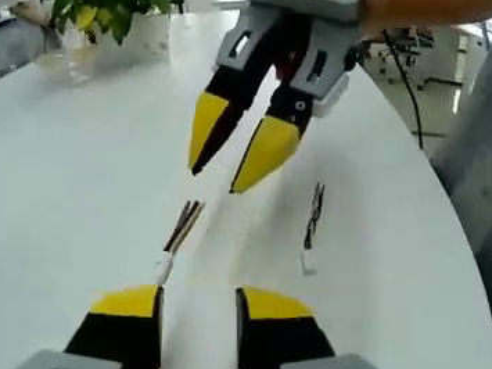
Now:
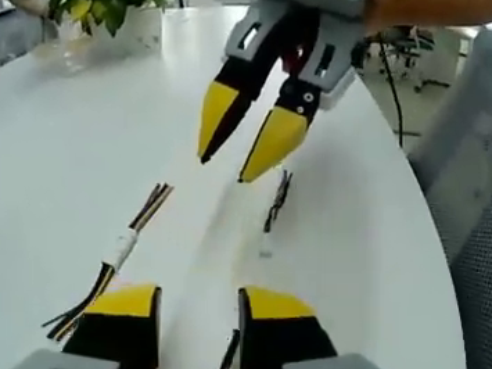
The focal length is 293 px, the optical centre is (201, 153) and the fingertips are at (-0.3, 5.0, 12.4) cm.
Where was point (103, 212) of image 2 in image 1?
[114, 227]
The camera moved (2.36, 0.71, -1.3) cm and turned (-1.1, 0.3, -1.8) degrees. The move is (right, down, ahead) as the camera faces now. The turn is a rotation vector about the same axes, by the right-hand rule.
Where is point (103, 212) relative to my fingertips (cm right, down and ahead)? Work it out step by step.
Same point in image 1: (114, 227)
Lens distortion: too large to triangulate
Depth by eye: about 23.5 cm
Right of the camera: about -8.4 cm
Down from the camera: about 5.1 cm
From the fingertips = (right, down, depth) - fingertips = (-8.4, 5.1, 23.5) - (-0.3, 5.0, 12.4) = (-8.1, 0.1, 11.1) cm
Would the fingertips close on that exact spot? no
